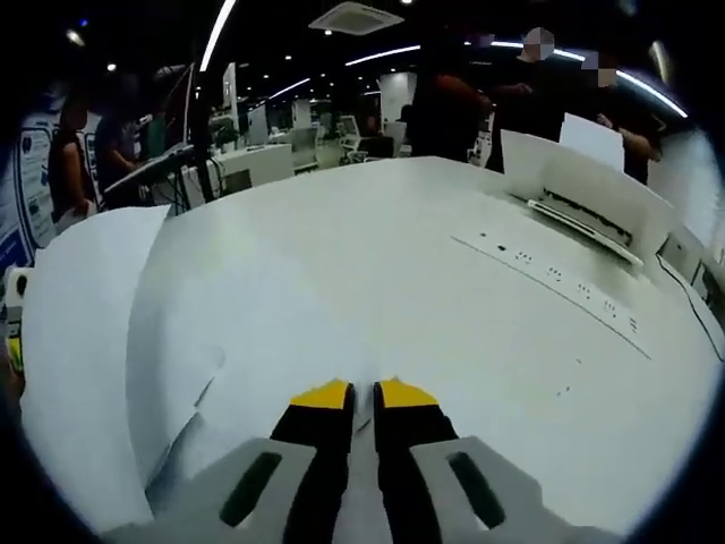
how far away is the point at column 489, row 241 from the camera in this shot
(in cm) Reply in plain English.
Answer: The point at column 489, row 241 sits about 25.4 centimetres away.
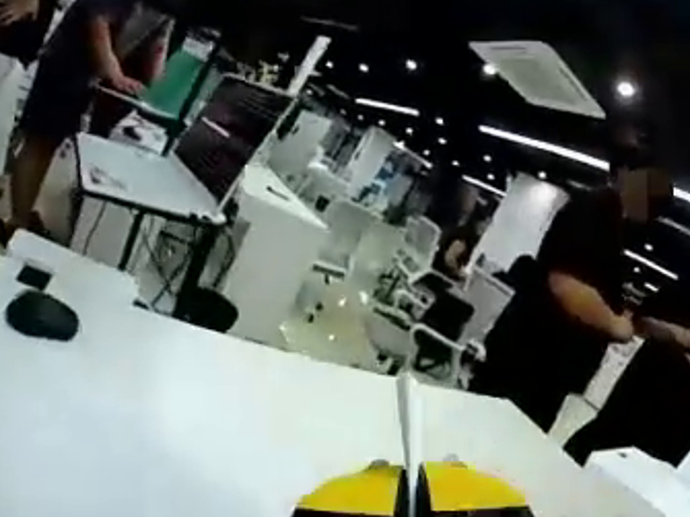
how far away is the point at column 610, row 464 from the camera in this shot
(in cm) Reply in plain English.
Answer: The point at column 610, row 464 sits about 53.0 centimetres away.
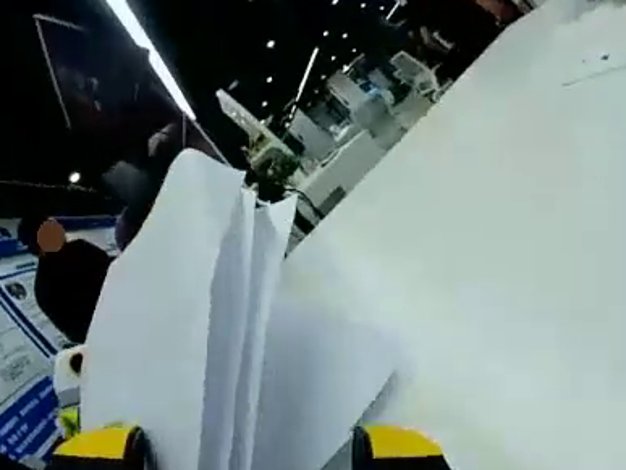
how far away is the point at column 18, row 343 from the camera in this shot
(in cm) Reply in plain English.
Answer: The point at column 18, row 343 sits about 134.1 centimetres away.
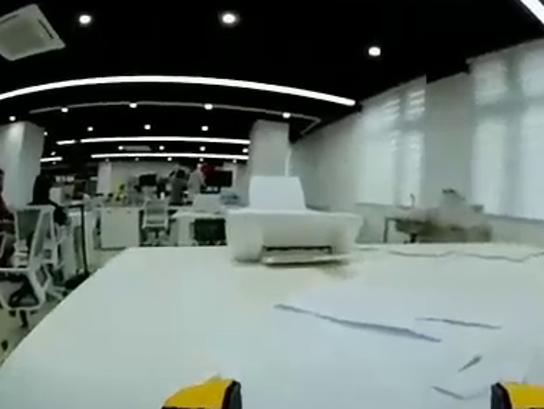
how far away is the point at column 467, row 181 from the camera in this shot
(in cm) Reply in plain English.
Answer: The point at column 467, row 181 sits about 262.0 centimetres away.
